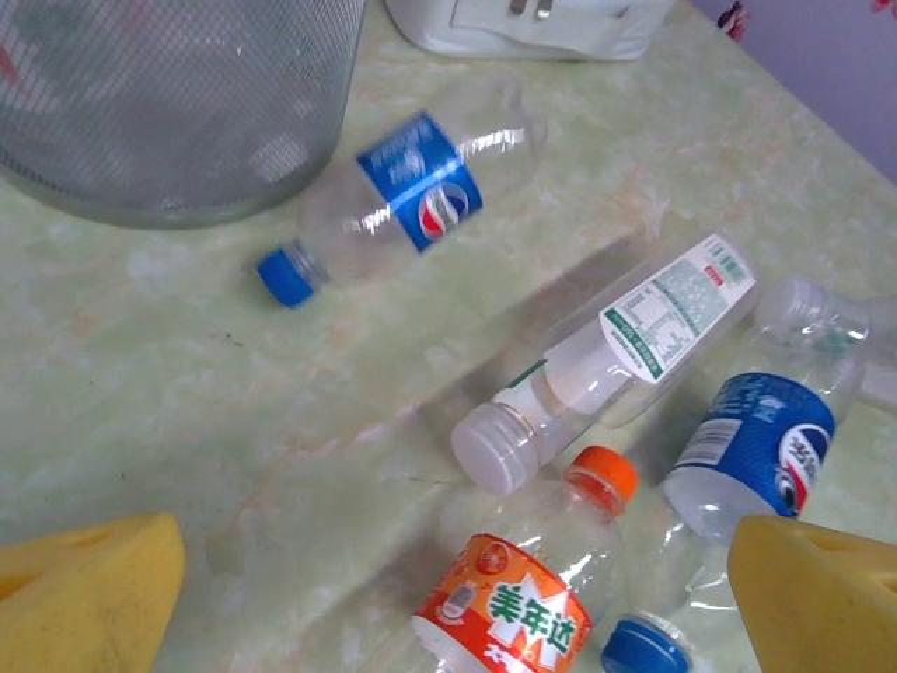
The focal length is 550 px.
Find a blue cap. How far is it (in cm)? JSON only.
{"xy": [639, 648], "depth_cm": 21.5}
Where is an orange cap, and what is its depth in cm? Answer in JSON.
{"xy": [603, 461], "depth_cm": 25.2}
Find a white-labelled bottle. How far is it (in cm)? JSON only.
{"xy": [637, 337], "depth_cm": 26.6}
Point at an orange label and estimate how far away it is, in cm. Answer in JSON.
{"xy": [502, 606], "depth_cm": 19.6}
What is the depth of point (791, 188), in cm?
48.0
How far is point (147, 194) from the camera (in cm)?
27.6
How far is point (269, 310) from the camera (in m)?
0.293
